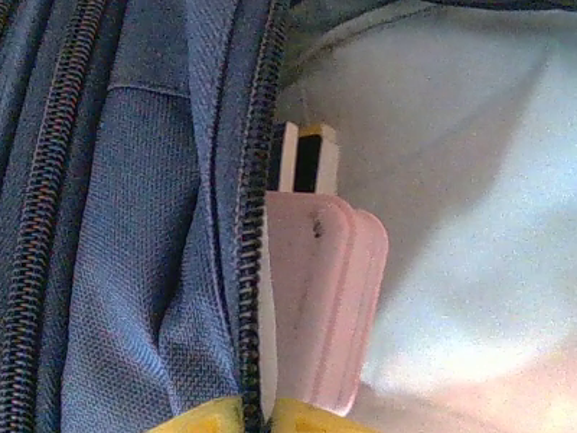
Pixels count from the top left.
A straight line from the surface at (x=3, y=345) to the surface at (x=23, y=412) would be 16mm long.
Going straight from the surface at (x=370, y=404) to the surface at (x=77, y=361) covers 153mm.
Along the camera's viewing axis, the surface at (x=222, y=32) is 106mm out.
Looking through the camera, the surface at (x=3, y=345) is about 124mm away.
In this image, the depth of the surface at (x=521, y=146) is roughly 238mm.
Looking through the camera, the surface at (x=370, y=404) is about 243mm away.
